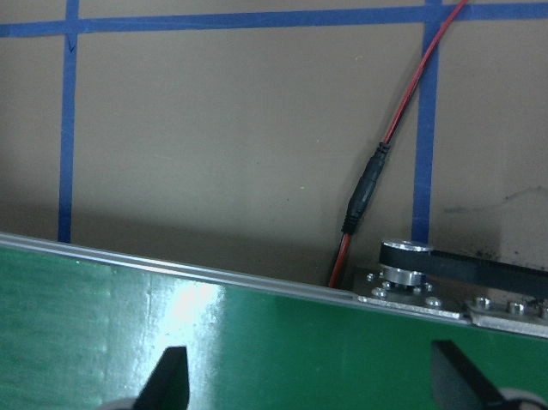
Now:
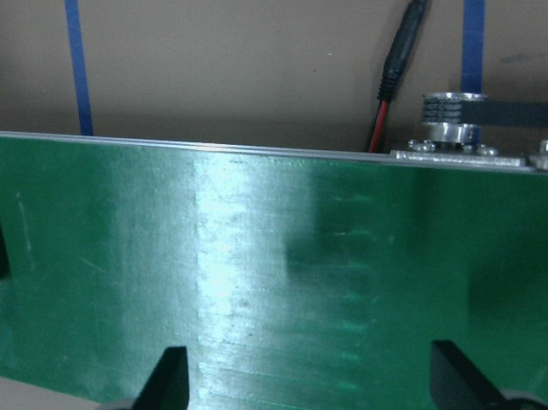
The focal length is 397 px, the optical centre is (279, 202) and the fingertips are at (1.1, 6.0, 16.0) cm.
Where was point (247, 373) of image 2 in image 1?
out of view
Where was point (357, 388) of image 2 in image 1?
out of view
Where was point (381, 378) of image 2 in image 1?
out of view
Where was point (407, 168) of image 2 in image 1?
[368, 312]
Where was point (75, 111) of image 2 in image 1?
[56, 209]
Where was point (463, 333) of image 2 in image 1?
out of view
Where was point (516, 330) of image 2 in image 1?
out of view
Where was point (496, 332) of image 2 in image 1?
out of view
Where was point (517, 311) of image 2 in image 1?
out of view
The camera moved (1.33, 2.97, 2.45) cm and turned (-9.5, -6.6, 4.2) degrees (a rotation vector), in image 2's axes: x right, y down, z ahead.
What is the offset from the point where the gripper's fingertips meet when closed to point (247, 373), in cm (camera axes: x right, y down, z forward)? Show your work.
Match in image 1: out of view, so can't triangulate
Depth: about 19.9 cm
Right of the camera = (x - centre x) * depth / focal length = (247 - 279) * 19.9 / 397 = -1.6 cm
Down from the camera = (y - centre y) * depth / focal length = (373 - 202) * 19.9 / 397 = 8.6 cm
Offset = (right, down, depth) - fingertips = (-1.6, 8.6, 19.9) - (1.1, 6.0, 16.0) = (-2.7, 2.6, 3.9) cm
Between the fingers? no
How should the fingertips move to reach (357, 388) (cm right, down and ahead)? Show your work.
Match in image 1: out of view, so can't triangulate
Depth: about 18.5 cm
Right of the camera = (x - centre x) * depth / focal length = (357 - 279) * 18.5 / 397 = 3.6 cm
Down from the camera = (y - centre y) * depth / focal length = (388 - 202) * 18.5 / 397 = 8.7 cm
Offset = (right, down, depth) - fingertips = (3.6, 8.7, 18.5) - (1.1, 6.0, 16.0) = (2.5, 2.7, 2.5) cm
Between the fingers? no
